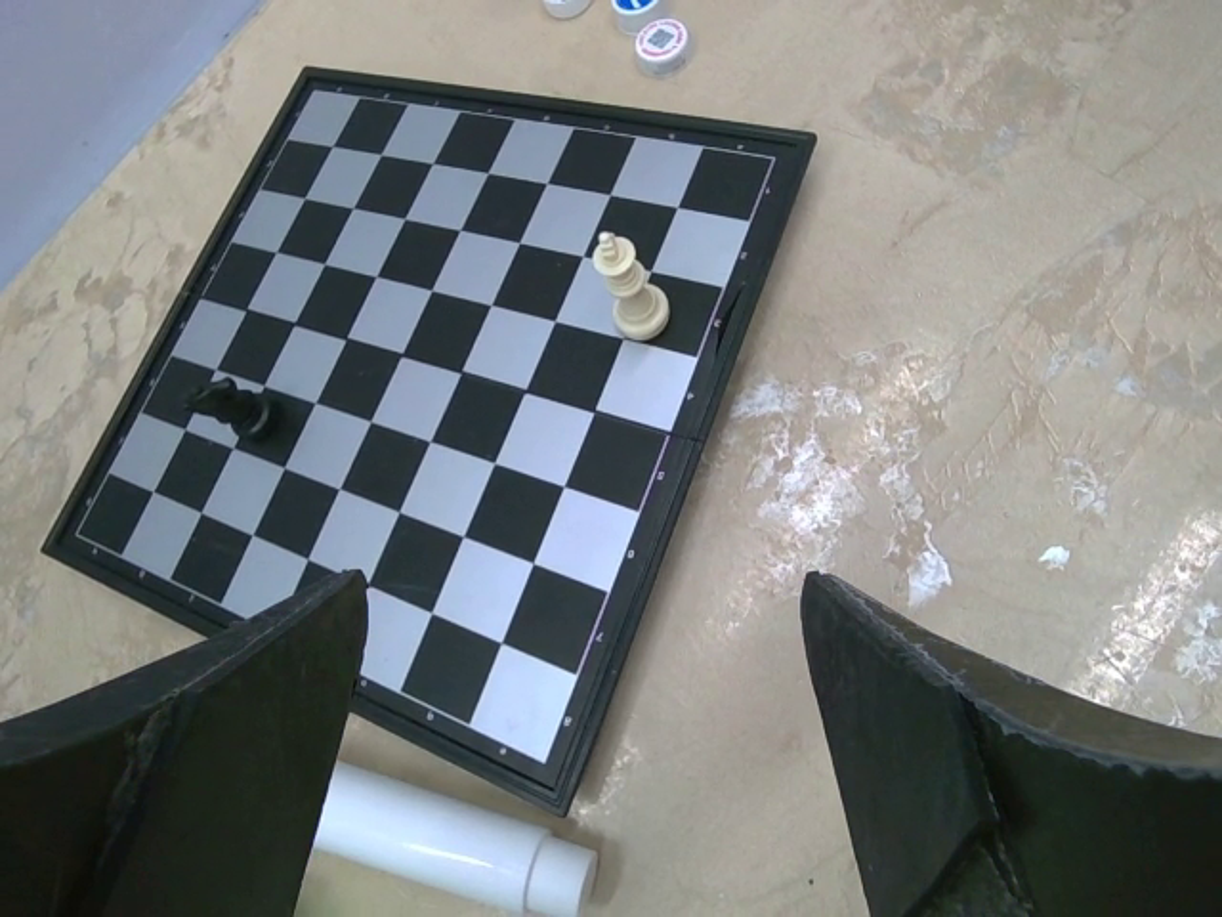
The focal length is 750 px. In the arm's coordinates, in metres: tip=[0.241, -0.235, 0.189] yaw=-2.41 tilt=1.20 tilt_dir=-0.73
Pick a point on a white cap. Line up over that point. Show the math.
White cap: at (663, 42)
Spot straight below the gripper: (717, 662)
Gap right in the picture ≈ -0.009 m
Gap up in the picture ≈ 0.319 m
Picture right, in the arm's axes = (cos(yaw), sin(yaw)) = (cos(-2.41), sin(-2.41)) = (-0.744, -0.668)
Picture up, in the arm's axes = (-sin(yaw), cos(yaw)) = (0.668, -0.744)
Move = gap right · picture right + gap up · picture up = -0.009 · (-0.744, -0.668) + 0.319 · (0.668, -0.744) = (0.220, -0.231) m
Target = tip + move = (0.241, -0.235) + (0.220, -0.231) = (0.461, -0.466) m
Distance to move = √(0.220² + (-0.231)²) = 0.319 m
Lined up before the move (within 0.02 m)? 0.319 ≥ 0.02, so no
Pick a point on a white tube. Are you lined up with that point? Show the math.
White tube: at (392, 826)
Spot straight below the gripper: (717, 662)
Gap right in the picture ≈ -0.125 m
Gap up in the picture ≈ -0.061 m
Picture right, in the arm's axes = (cos(yaw), sin(yaw)) = (cos(-2.41), sin(-2.41)) = (-0.744, -0.668)
Picture up, in the arm's axes = (-sin(yaw), cos(yaw)) = (0.668, -0.744)
Move = gap right · picture right + gap up · picture up = -0.125 · (-0.744, -0.668) + (-0.061) · (0.668, -0.744) = (0.052, 0.129) m
Target = tip + move = (0.241, -0.235) + (0.052, 0.129) = (0.293, -0.106) m
Distance to move = √(0.052² + 0.129²) = 0.139 m
Lined up (within 0.02 m)? 0.139 ≥ 0.02, so no
